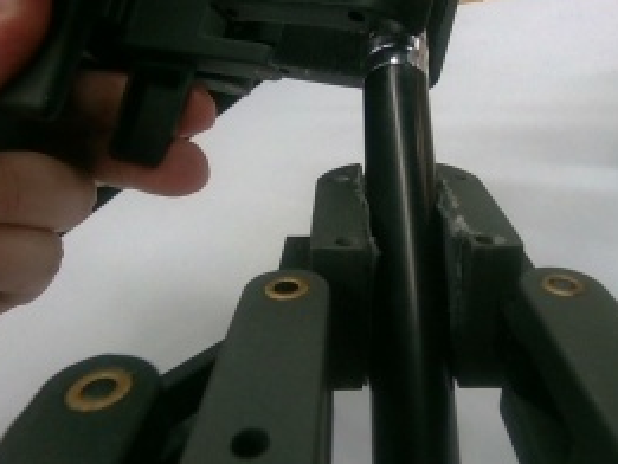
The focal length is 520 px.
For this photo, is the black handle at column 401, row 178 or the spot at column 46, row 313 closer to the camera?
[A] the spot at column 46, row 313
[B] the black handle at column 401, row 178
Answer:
[B]
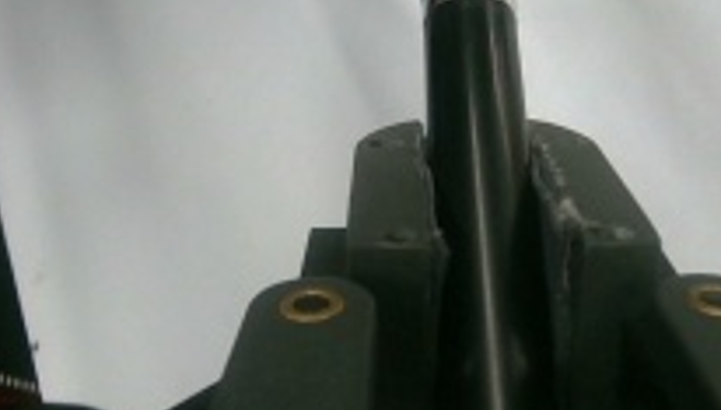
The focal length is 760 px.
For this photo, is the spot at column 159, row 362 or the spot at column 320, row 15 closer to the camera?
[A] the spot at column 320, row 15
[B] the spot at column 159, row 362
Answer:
[B]
